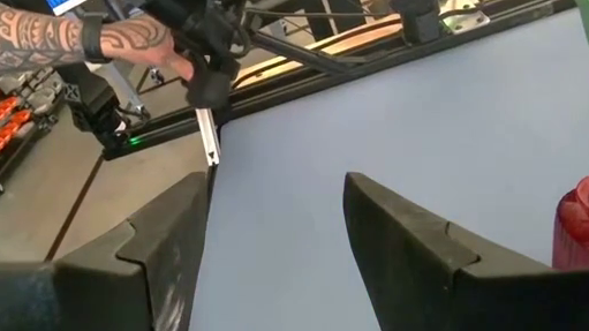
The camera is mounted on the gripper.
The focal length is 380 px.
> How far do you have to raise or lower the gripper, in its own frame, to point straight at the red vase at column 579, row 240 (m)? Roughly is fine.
The gripper should go 0.08 m down.
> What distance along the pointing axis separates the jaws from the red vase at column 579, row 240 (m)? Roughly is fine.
It's 0.08 m.
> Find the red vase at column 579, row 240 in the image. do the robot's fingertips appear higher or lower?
The robot's fingertips are higher in the image.
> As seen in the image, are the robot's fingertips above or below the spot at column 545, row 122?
The robot's fingertips appear below the spot at column 545, row 122 in the image.
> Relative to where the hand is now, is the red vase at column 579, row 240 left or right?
Right, that's it.
